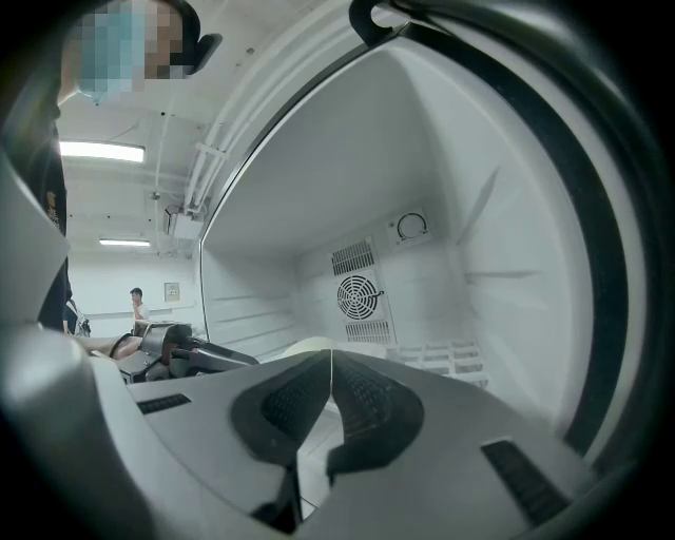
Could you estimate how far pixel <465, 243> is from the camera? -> 127 mm from the camera.
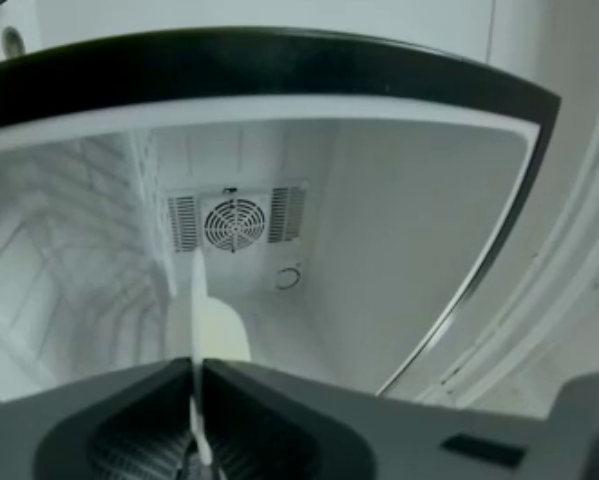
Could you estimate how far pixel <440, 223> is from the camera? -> 240 mm from the camera.
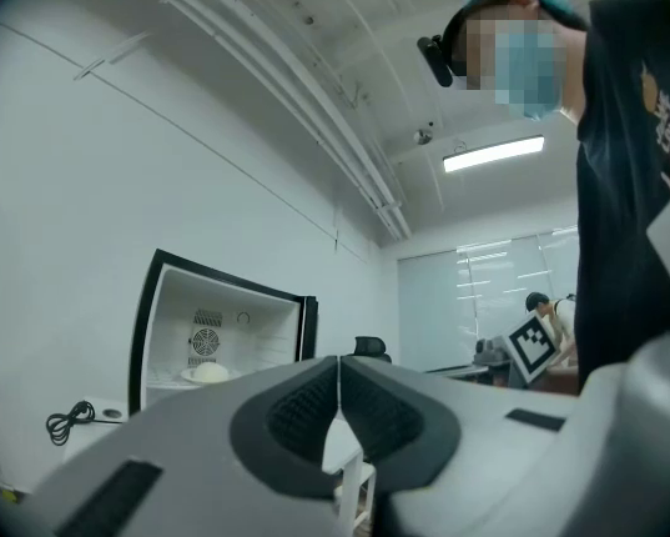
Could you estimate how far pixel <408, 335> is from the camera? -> 2638 mm from the camera.
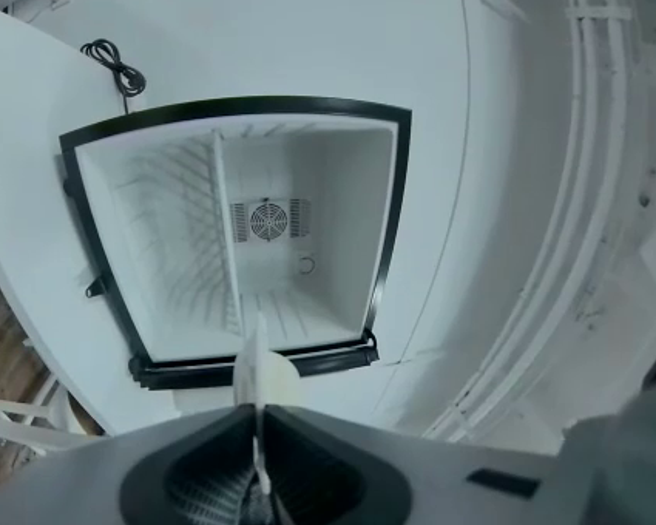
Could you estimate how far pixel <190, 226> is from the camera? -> 447 mm from the camera.
